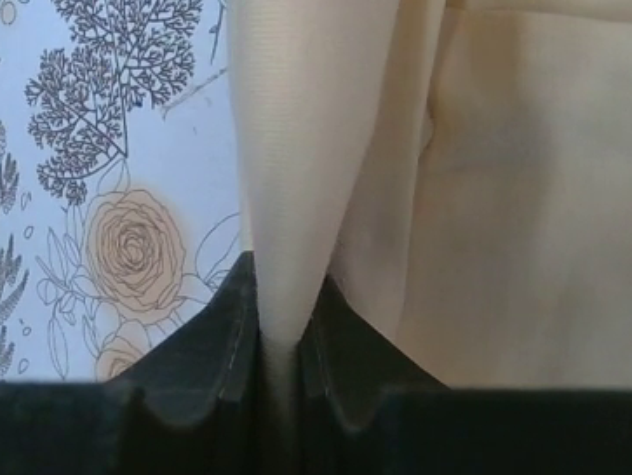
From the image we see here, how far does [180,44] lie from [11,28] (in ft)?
0.234

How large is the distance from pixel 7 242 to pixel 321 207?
0.161 metres

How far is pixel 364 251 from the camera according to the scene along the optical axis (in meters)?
0.147

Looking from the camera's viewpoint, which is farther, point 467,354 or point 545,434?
point 467,354

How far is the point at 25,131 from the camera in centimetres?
21.7

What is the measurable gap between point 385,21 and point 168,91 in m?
0.085

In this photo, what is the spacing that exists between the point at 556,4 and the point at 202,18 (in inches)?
3.54

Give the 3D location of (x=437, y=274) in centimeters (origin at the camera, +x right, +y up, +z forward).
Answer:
(2.7, -0.8, 15.4)

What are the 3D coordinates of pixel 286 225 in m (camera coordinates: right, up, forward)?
(-0.005, 0.002, 0.106)

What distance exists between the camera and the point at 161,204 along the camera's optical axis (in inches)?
7.63

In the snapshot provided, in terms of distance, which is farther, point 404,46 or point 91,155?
point 91,155

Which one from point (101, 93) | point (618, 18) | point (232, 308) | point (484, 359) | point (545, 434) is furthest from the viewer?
point (101, 93)

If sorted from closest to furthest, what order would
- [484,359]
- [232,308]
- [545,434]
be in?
[545,434]
[232,308]
[484,359]

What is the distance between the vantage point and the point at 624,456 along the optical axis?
0.109ft

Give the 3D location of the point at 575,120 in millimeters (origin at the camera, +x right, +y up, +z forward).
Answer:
(51, 23, 134)

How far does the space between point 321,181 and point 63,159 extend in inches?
5.17

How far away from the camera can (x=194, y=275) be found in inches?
7.56

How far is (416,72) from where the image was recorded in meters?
0.136

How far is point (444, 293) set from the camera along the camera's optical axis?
0.154 meters

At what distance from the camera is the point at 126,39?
0.191 metres

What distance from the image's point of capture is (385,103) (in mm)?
136

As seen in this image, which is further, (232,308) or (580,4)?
(580,4)

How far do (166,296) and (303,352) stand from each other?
0.107 metres
